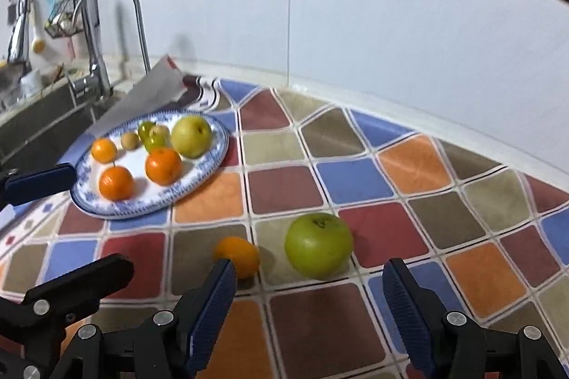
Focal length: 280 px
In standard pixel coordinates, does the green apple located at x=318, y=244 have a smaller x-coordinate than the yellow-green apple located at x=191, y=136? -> No.
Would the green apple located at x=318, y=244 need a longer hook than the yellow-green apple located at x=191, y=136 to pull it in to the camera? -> No.
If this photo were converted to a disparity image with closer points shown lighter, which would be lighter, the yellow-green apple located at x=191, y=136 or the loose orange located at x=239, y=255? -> The loose orange.
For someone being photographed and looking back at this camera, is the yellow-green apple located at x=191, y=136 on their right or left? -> Right.
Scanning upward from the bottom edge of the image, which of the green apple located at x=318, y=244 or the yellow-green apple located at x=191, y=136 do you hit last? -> The yellow-green apple.
